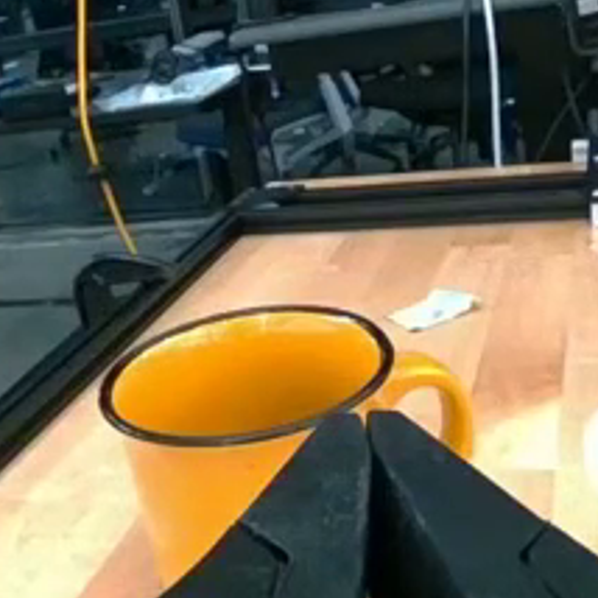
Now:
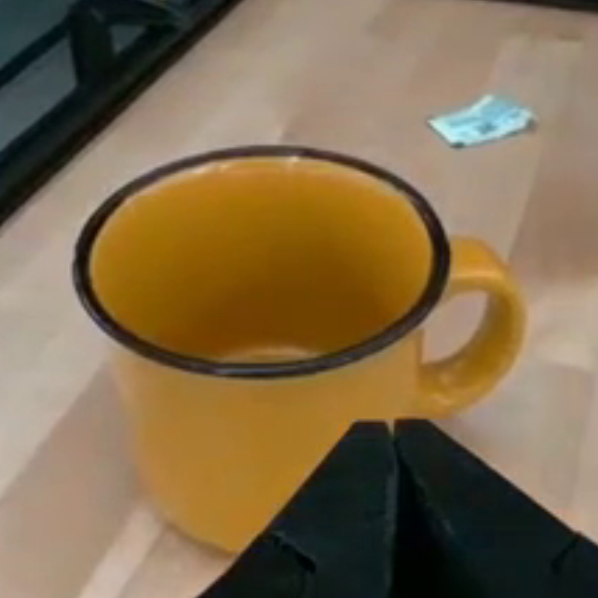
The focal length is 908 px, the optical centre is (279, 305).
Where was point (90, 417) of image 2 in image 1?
[122, 567]
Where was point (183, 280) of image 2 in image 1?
[188, 423]
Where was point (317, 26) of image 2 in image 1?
[286, 266]
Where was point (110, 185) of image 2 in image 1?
hidden
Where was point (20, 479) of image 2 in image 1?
out of view
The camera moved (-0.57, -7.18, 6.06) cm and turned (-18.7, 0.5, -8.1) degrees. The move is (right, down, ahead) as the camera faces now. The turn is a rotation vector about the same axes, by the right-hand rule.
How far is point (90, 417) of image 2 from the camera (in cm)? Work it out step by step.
Match in image 1: (122, 567)
Lens distortion: small
Without the rotation = (122, 567) rotated by (18.7, -0.5, 8.1) degrees = (106, 241)
Parallax in y = 241 − 417 = -176 px
Pixels from centre = 241 − 305 = -64 px
Depth = (focal length × move down − pixels from centre × move ahead) / parallax = (908 × (-7.18) − (-64) × 6.06) / (-176) = (-6519.44 − (-387.84)) / (-176) = -6131.6 / (-176) = 34.8 cm
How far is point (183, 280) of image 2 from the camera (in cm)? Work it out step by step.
Match in image 1: (188, 423)
Lens distortion: small
Without the rotation = (188, 423) rotated by (18.7, -0.5, 8.1) degrees = (184, 110)
Parallax in y = 110 − 280 = -170 px
Pixels from centre = 110 − 305 = -195 px
Depth = (focal length × move down − pixels from centre × move ahead) / parallax = (908 × (-7.18) − (-195) × 6.06) / (-170) = (-6519.44 − (-1181.7)) / (-170) = -5337.74 / (-170) = 31.4 cm
